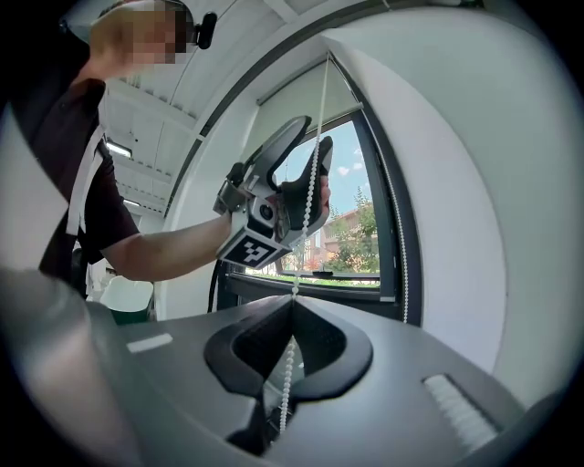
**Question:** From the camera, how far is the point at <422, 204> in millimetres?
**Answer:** 210

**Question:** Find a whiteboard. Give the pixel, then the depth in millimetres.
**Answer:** Not in view

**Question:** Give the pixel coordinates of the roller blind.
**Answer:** <292, 105>

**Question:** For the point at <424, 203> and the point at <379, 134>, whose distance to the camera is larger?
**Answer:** point at <379, 134>

